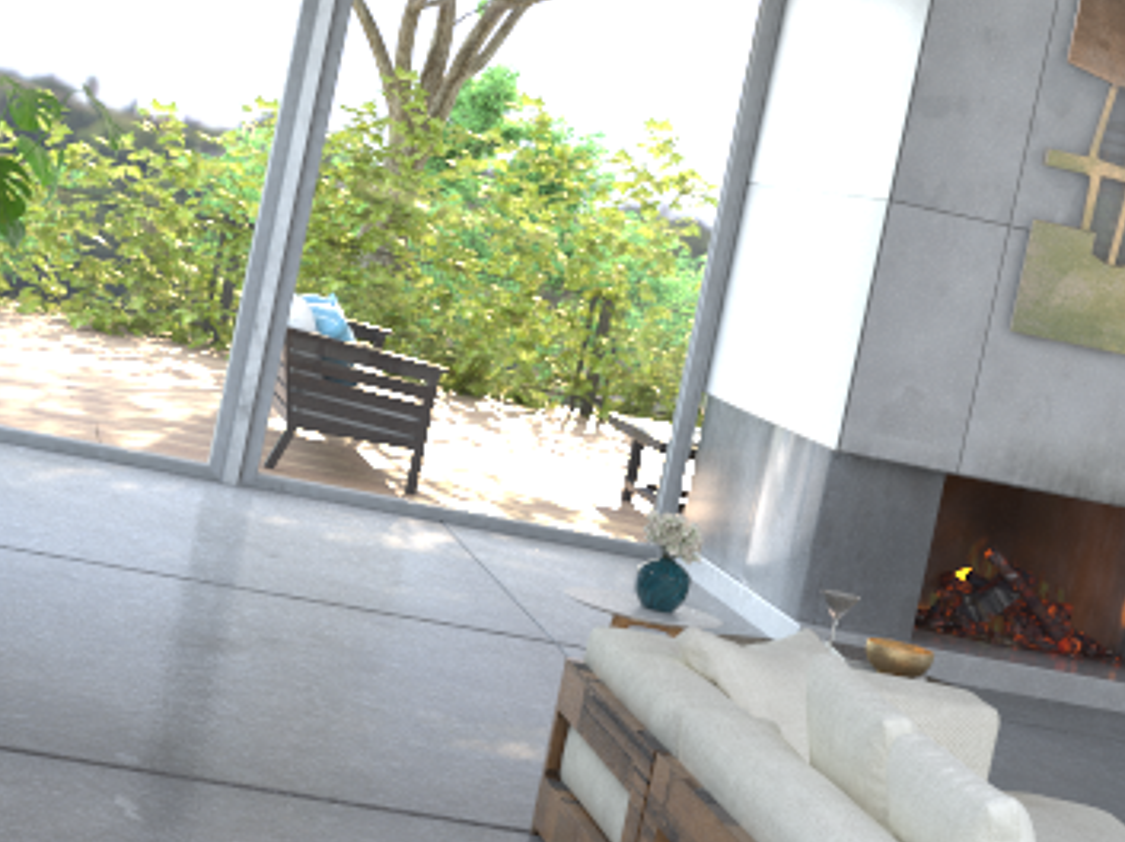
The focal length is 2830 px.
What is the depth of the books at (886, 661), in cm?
735.8
